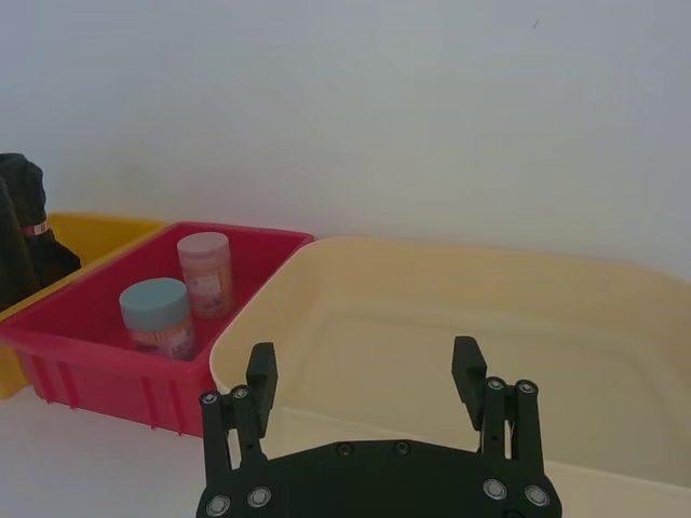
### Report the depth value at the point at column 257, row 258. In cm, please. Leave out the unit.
49.4

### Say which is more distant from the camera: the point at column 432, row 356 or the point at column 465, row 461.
point at column 432, row 356

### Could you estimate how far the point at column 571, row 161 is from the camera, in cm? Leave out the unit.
37.6

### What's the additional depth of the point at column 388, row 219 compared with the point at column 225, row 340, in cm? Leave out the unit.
17.7

